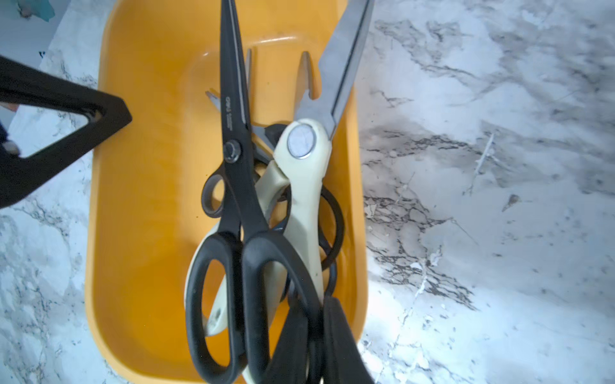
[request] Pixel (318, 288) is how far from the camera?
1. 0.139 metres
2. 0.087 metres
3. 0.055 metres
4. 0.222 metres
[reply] 2
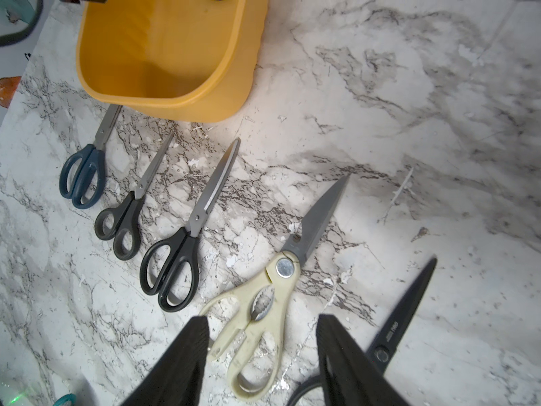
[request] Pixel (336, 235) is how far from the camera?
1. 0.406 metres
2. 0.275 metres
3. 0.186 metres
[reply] 3
